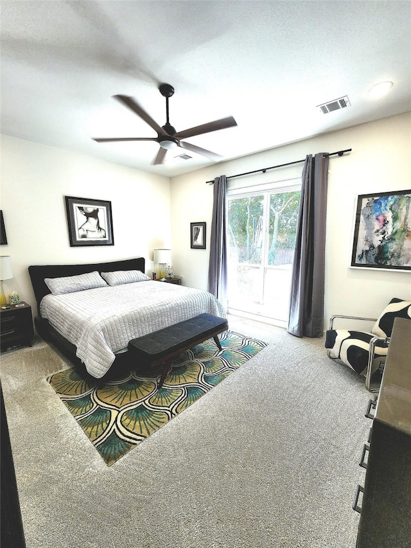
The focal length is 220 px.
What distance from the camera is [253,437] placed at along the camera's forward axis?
1686mm

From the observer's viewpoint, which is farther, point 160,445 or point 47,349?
point 47,349

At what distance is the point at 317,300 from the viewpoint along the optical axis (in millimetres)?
3191

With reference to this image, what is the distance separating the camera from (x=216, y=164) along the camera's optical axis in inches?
168

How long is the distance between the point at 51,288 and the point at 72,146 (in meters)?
2.17

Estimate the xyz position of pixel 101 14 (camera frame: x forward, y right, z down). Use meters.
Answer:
(1.42, -0.65, -1.64)

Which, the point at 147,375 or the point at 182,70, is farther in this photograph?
the point at 147,375

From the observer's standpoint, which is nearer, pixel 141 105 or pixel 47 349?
pixel 141 105

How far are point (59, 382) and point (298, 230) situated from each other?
3483 mm

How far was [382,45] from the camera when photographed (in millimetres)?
1637

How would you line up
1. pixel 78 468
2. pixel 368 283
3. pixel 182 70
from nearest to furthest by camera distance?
pixel 78 468, pixel 182 70, pixel 368 283

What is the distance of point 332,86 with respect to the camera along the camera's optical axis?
2.06 meters

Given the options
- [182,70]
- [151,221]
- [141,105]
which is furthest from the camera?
[151,221]

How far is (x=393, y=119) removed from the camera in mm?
2566

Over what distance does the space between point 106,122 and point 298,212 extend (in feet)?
9.09

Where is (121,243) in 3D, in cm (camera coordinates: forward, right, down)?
(441, -164, -59)

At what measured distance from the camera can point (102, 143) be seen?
332 cm

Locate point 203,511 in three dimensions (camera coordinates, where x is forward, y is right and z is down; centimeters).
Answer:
(123, -1, 130)

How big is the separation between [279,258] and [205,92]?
253cm

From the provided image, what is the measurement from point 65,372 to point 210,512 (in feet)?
6.63

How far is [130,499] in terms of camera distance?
4.19ft

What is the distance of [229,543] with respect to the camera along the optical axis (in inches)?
43.4

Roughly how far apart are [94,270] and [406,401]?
417 centimetres
